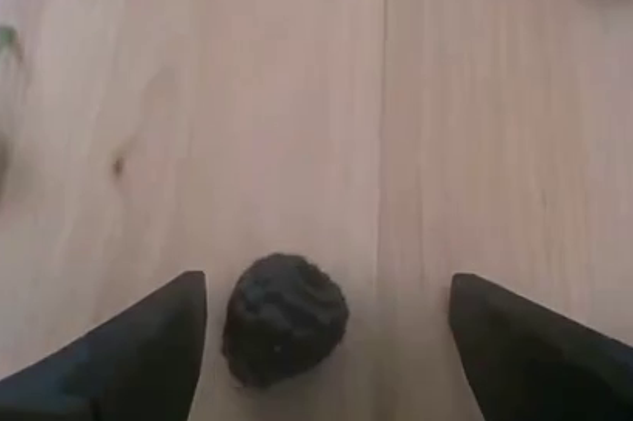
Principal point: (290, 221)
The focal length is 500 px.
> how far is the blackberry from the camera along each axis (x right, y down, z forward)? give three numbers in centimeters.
-0.1, 1.9, 9.5
